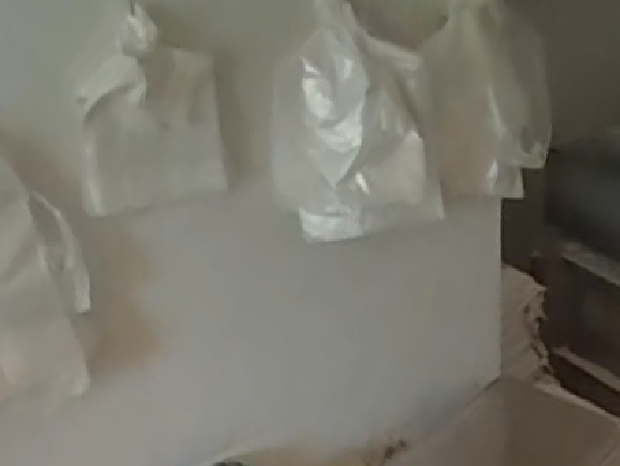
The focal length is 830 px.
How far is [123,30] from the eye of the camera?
2.832 feet

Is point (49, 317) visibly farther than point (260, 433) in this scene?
No

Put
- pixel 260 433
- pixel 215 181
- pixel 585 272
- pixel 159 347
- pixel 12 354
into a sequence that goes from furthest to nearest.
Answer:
pixel 585 272 > pixel 260 433 > pixel 159 347 > pixel 215 181 > pixel 12 354

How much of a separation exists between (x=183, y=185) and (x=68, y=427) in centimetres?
34.7

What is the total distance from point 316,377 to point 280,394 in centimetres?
5.8

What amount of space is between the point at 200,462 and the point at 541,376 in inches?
28.23

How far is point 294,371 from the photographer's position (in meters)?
1.215

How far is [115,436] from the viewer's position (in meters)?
1.062

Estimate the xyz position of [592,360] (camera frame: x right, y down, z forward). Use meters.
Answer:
(0.554, 0.249, 1.608)

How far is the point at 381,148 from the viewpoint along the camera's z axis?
964 mm

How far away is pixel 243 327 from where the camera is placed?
1122 mm

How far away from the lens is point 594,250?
62.02 inches

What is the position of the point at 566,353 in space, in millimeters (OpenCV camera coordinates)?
(508, 238, 1627)

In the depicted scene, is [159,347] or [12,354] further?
[159,347]

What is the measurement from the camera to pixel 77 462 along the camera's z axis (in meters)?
1.037

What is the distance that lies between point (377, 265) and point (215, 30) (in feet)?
1.226

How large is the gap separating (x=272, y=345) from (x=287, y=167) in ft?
0.985

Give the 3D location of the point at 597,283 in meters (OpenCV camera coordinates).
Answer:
(0.553, 0.097, 1.580)

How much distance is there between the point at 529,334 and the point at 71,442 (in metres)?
0.847

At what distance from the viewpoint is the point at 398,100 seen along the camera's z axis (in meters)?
0.986

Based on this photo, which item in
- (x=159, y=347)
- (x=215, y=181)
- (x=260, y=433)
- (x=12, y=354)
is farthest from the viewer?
(x=260, y=433)

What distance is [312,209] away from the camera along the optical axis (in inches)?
39.07
